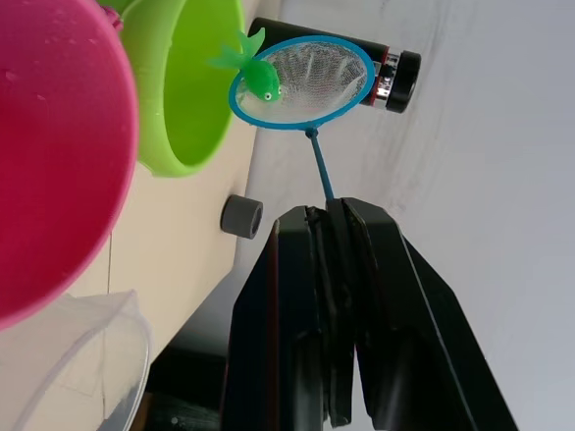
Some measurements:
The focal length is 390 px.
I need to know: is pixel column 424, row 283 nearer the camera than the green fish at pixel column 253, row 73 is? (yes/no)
Yes

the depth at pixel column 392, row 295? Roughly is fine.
0.06 meters

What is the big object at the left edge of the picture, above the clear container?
A bright pink container

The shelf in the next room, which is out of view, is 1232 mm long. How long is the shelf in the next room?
The shelf in the next room is 1232 mm long.

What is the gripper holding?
The handle of a small blue net

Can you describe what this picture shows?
A black gripper holds a small blue-rimmed net with a bright green toy fish at its edge, near a pink container, a lime green one and a clear one.

